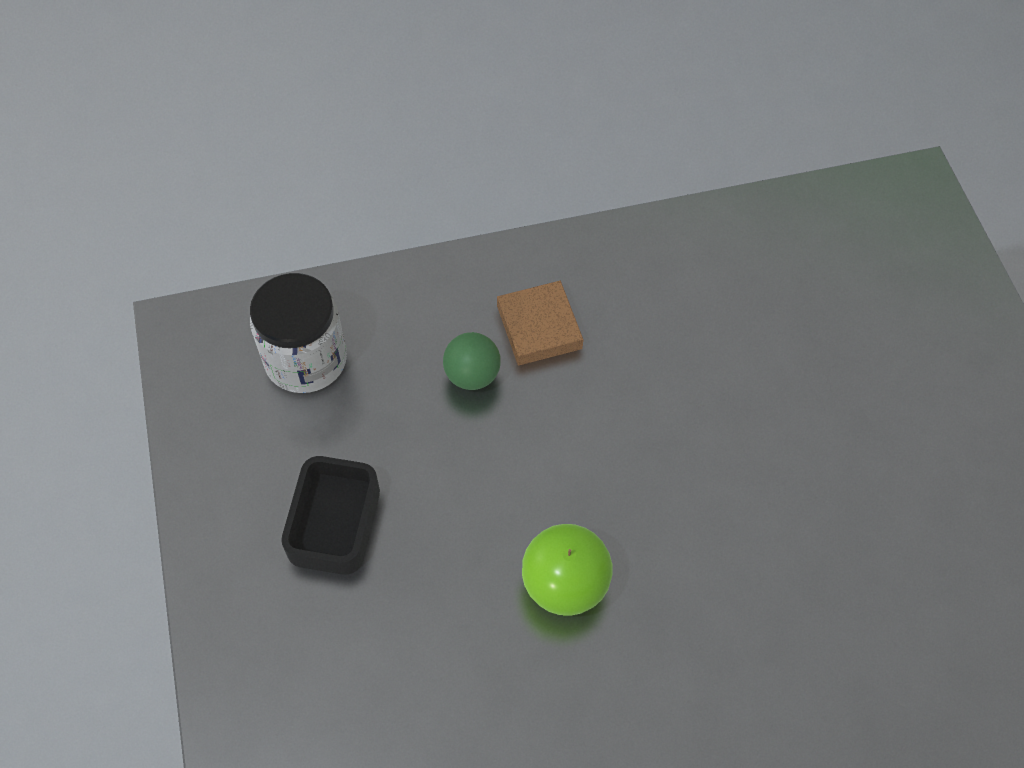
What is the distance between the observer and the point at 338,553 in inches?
43.35

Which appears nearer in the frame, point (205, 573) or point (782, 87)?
point (205, 573)

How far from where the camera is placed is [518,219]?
2343 mm

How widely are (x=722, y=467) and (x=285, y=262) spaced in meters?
1.342

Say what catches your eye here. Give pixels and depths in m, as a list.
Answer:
- tray (331,515): 1.119 m
- box (539,322): 1.203 m

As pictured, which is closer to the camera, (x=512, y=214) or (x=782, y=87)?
(x=512, y=214)

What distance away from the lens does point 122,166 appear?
94.33 inches

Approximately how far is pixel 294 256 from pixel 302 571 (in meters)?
1.290

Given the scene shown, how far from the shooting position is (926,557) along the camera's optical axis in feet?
3.635

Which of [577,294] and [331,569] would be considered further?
[577,294]

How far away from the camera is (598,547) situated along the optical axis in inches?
40.98

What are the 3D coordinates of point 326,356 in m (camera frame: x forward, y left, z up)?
(1.140, 0.177, 0.026)

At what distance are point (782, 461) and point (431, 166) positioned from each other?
4.646 feet

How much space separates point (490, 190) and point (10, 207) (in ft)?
3.098

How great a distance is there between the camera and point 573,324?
1.202 m

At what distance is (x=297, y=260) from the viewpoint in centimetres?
229.1

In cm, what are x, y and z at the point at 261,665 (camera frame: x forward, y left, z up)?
(105.3, 22.1, -24.9)

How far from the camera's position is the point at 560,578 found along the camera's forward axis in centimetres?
102.2
